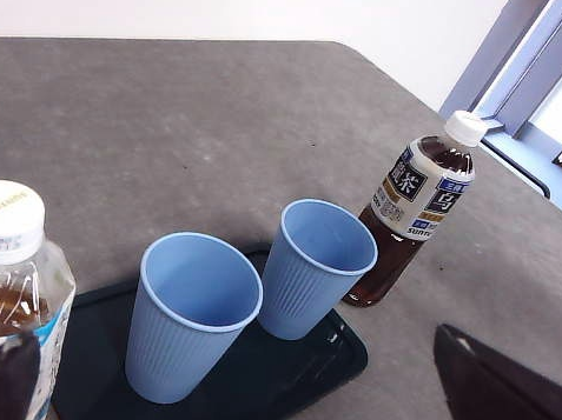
<question>Suppose the camera faces due south. Is the blue cup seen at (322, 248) on the west or east side of the cap seen at (0, 213)?</question>
<answer>West.</answer>
<question>To close up the packing gap between the gripper and the blue cup, which direction should the blue cup be pushed, as seen from the camera, left or right?</question>
<answer>Left.</answer>
<question>Seen from the camera, to align the gripper with the cap seen at (0, 213), should I move the gripper right or left?</question>
<answer>Left.</answer>
<question>Which of the bottle seen at (432, 173) or the cap seen at (0, 213) would a ball rolled straight from the camera at constant speed hit first, if aimed at each in turn?</question>
<answer>The cap.</answer>
<question>Sliding the bottle seen at (432, 173) straight sideways out of the frame, which way is the shorter trip, left or right?</question>
<answer>Right.</answer>
<question>Suppose a leash fixed at the camera lets a toy go as far as the blue cup at most. Could the toy get to the cap seen at (0, 213)?</question>
<answer>Yes.</answer>
